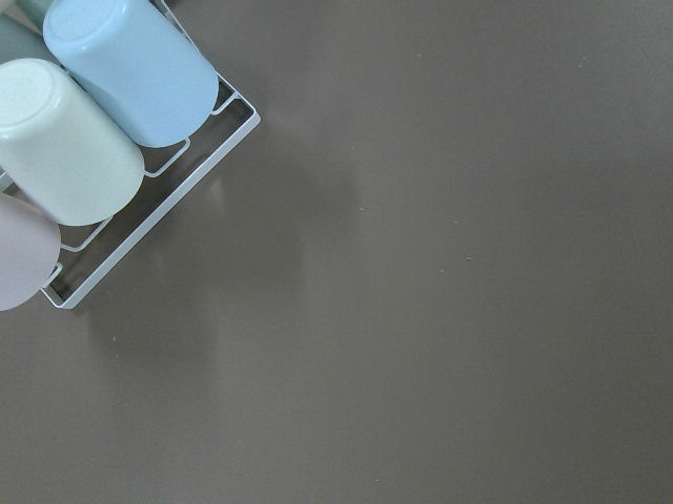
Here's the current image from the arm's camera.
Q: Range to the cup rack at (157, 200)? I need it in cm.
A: Approx. 41 cm.
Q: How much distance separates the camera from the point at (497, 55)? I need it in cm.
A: Approx. 39 cm.
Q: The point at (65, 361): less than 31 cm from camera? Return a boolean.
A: False
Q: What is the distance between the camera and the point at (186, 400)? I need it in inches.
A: Approx. 15 in.
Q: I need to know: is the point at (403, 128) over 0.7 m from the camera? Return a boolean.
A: False
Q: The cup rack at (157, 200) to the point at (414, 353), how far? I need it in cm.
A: Approx. 24 cm.
